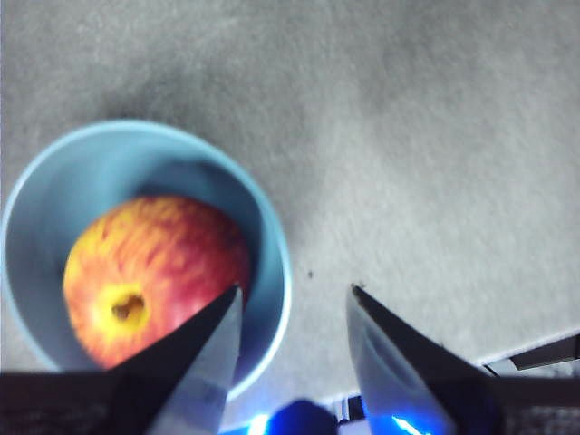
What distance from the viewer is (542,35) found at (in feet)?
0.59

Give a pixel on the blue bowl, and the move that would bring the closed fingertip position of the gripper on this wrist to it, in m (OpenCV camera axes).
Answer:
(54, 181), offset (-0.099, -0.040, 0.035)

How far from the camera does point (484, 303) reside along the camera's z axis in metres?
0.20

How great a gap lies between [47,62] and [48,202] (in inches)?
3.22

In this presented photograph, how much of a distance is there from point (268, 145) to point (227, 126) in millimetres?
22

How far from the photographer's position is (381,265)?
207mm

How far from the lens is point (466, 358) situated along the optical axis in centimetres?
21.2

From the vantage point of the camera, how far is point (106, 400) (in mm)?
53

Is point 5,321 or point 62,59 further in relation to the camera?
point 5,321

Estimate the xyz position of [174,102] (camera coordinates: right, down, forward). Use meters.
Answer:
(-0.061, -0.056, 0.202)

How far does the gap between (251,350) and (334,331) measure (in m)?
0.06

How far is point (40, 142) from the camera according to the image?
21.5cm

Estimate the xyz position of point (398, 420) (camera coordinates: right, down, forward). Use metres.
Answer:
(0.022, 0.044, 0.088)

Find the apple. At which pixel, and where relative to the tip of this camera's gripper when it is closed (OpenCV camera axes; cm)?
(153, 271), offset (-5.2, -0.6, 1.4)

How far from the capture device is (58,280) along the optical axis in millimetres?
187

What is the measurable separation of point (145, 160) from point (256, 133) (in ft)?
0.17

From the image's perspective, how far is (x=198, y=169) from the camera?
188mm

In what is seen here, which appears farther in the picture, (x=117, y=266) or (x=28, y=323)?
(x=28, y=323)

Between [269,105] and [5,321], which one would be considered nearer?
[269,105]
